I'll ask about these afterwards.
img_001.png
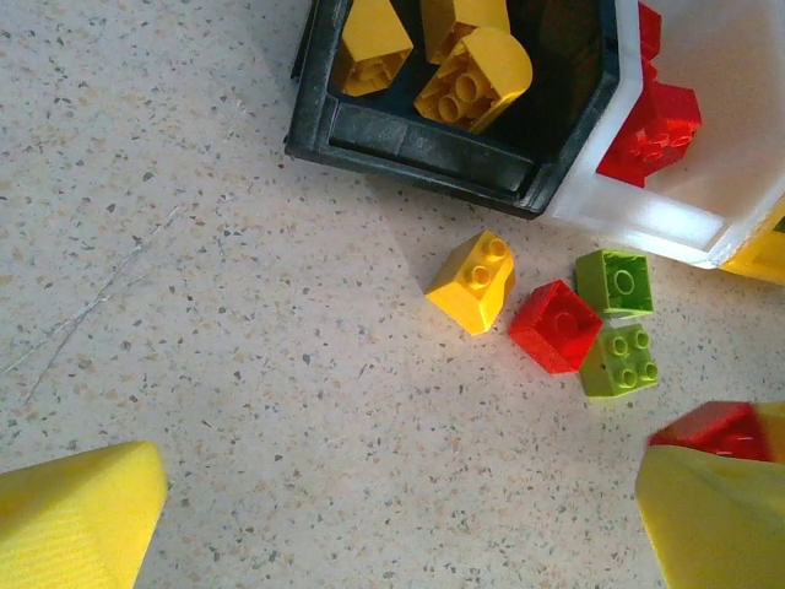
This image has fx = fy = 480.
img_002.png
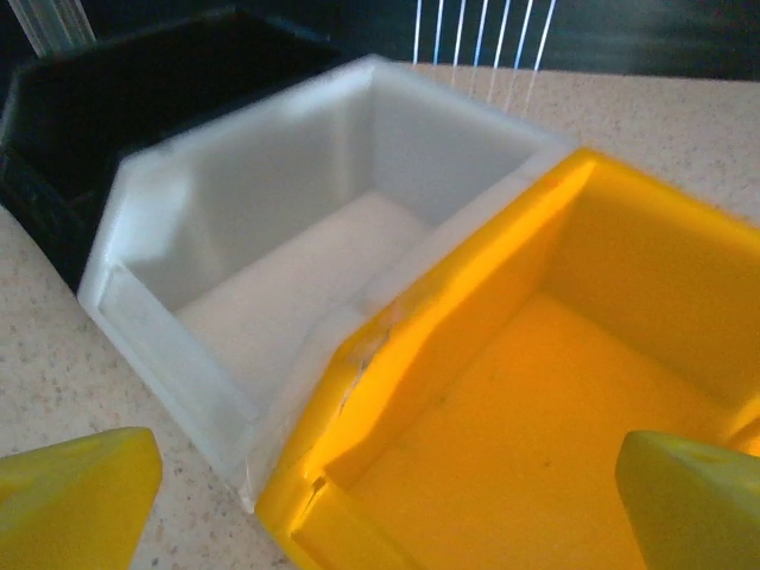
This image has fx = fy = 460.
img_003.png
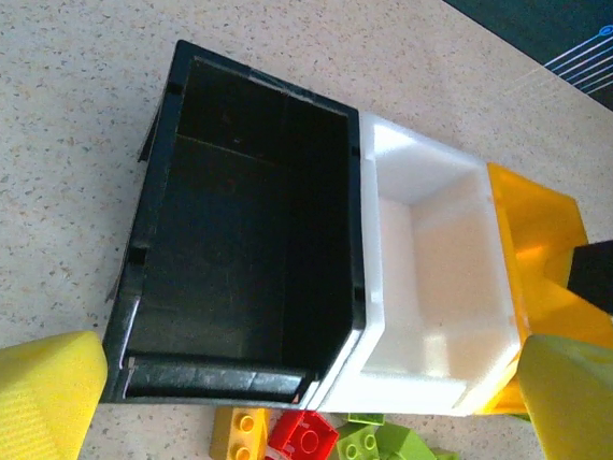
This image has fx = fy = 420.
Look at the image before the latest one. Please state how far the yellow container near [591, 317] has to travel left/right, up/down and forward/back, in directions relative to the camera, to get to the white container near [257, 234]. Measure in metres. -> left 0.168 / up 0.042 / forward 0.020
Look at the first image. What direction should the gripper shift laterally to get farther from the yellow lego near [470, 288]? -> left
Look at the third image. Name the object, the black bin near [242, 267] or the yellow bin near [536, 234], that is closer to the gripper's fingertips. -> black bin
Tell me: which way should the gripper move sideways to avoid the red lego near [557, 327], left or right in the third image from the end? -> left
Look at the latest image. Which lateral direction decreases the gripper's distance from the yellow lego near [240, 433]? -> left
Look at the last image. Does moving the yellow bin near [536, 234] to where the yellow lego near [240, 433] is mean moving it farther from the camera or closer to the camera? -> closer
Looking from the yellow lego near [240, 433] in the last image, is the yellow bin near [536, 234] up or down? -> up
